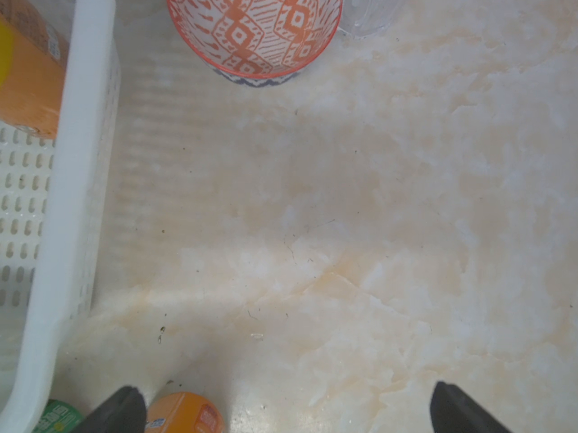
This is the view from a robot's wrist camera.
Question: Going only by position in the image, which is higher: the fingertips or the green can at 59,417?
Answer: the fingertips

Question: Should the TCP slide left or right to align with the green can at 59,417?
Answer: left

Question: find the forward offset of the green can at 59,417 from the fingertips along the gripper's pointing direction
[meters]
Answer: 0.056

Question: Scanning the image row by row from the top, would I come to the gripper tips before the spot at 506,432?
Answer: yes

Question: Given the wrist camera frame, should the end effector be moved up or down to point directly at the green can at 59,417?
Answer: down

